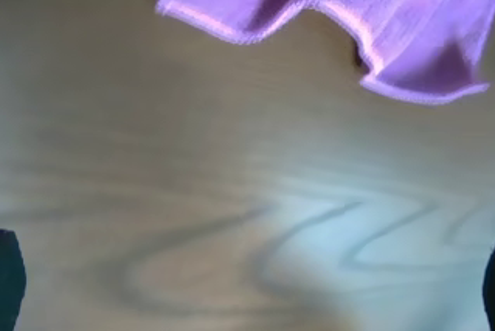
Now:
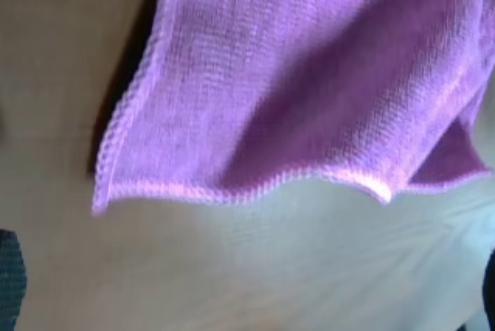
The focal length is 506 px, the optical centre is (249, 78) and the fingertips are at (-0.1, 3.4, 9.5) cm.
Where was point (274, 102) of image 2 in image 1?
out of view
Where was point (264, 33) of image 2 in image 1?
out of view
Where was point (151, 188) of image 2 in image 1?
[196, 15]
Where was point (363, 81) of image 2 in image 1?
out of view
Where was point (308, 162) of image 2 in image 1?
out of view
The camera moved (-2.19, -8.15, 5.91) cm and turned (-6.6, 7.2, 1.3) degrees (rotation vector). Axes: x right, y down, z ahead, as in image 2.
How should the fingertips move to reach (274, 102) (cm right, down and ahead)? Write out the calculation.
Match in image 1: out of view, so can't triangulate
Depth ≈ 16.5 cm
Right of the camera = (x − centre x) × depth ÷ focal length = (274 − 249) × 16.5 ÷ 506 = 0.8 cm
Down from the camera = (y − centre y) × depth ÷ focal length = (102 − 78) × 16.5 ÷ 506 = 0.8 cm
Offset = (right, down, depth) − fingertips = (0.8, 0.8, 16.5) − (-0.1, 3.4, 9.5) = (0.9, -2.6, 7.0) cm
Between the fingers? no
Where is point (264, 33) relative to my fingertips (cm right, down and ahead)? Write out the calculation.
Match in image 1: out of view, so can't triangulate
Depth ≈ 14.8 cm
Right of the camera = (x − centre x) × depth ÷ focal length = (264 − 249) × 14.8 ÷ 506 = 0.4 cm
Down from the camera = (y − centre y) × depth ÷ focal length = (33 − 78) × 14.8 ÷ 506 = -1.3 cm
Offset = (right, down, depth) − fingertips = (0.4, -1.3, 14.8) − (-0.1, 3.4, 9.5) = (0.5, -4.7, 5.3) cm
Between the fingers? no
